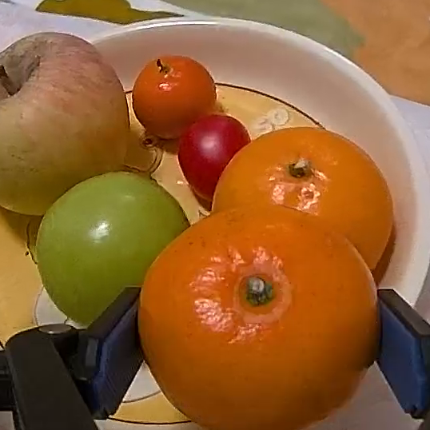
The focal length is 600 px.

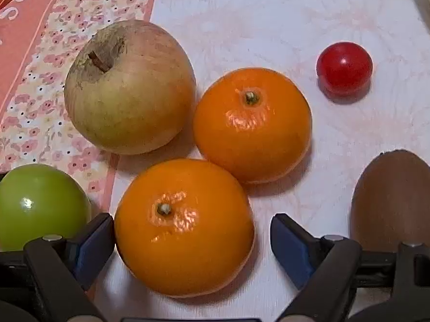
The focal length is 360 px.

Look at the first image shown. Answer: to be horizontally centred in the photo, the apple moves right.
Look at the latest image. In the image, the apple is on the left.
